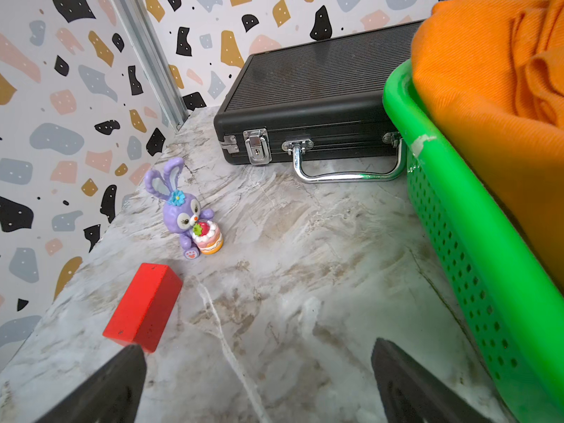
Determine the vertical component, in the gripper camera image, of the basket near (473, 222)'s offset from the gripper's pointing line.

That's 4.4 cm up, gripper frame.

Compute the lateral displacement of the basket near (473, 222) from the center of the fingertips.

Approximately 8.4 cm to the right.

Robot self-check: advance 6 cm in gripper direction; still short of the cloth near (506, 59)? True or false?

true

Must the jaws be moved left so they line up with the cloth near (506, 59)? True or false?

false

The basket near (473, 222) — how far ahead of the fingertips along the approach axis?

That'd be 1.9 cm.

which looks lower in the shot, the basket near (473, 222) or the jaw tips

The jaw tips are lower in the shot.

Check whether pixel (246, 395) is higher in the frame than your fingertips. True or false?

False.

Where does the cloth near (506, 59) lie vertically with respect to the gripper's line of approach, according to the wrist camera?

Moving 10.3 cm up aligns it.

